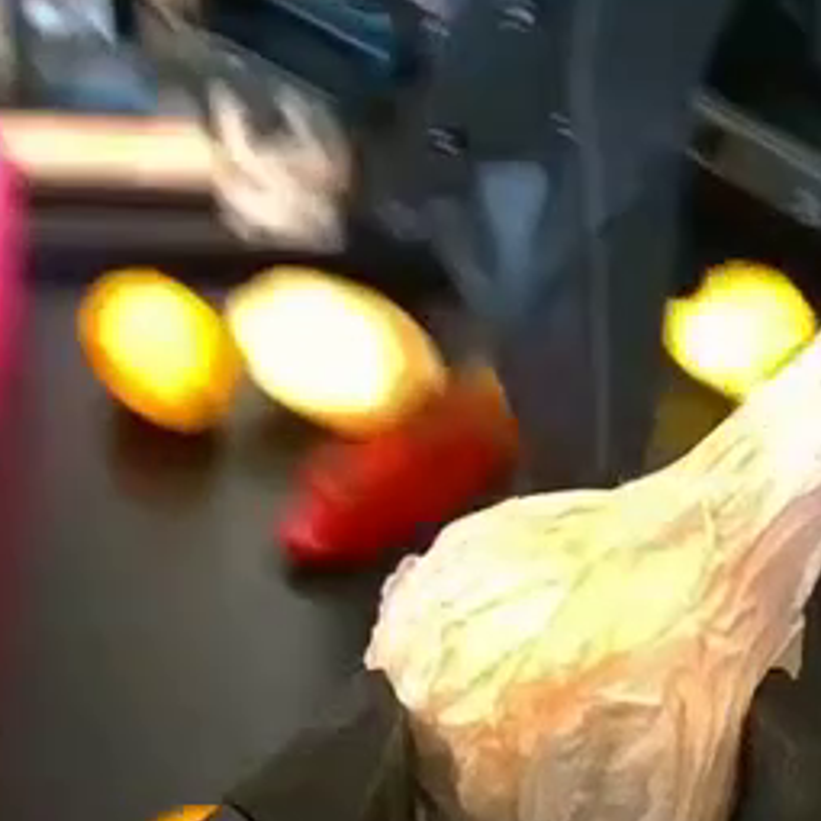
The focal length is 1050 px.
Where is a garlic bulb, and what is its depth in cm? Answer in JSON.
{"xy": [590, 619], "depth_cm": 9.2}
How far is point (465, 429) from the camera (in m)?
0.395
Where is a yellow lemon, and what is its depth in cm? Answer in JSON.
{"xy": [162, 355], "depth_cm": 39.7}
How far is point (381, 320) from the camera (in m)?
0.418
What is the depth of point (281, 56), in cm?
16.8
